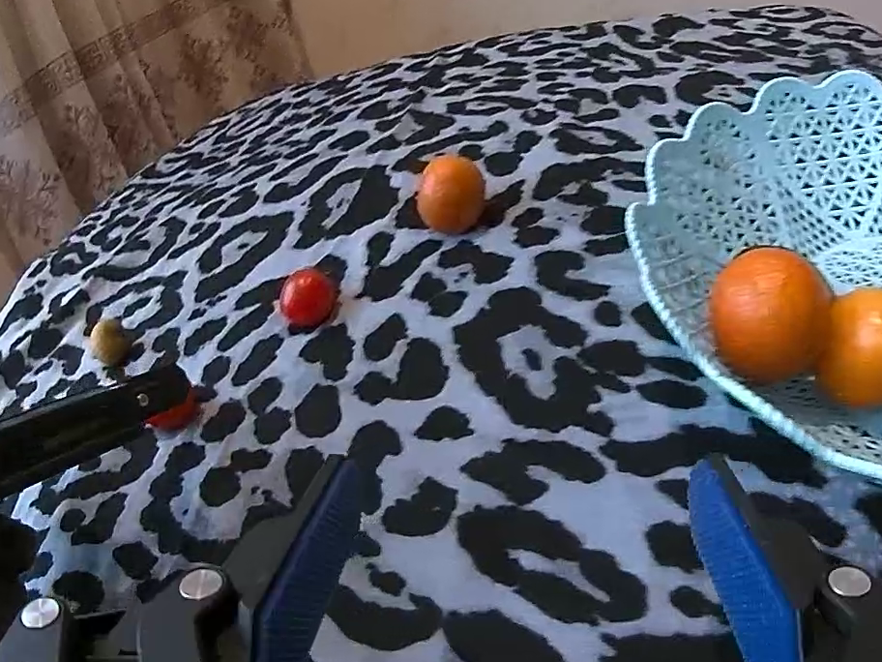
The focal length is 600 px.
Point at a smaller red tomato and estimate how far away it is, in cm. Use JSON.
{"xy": [308, 297], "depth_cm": 27.0}
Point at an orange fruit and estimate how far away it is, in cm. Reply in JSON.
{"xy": [770, 297], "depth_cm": 15.4}
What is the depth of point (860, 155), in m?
0.238
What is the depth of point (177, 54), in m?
0.907
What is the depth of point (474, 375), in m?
0.229
